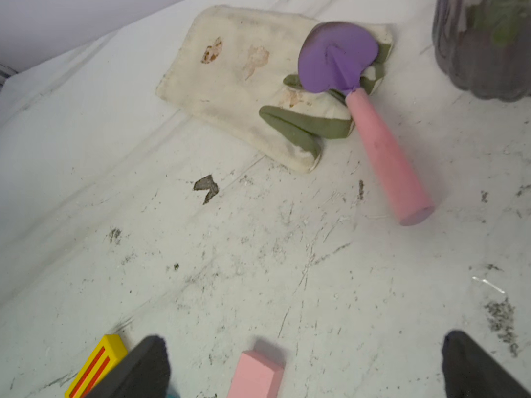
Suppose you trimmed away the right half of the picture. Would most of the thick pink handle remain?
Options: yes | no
no
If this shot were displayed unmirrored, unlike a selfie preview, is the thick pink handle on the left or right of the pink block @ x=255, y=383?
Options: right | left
right
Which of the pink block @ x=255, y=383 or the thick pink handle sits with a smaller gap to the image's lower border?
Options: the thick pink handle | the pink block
the pink block
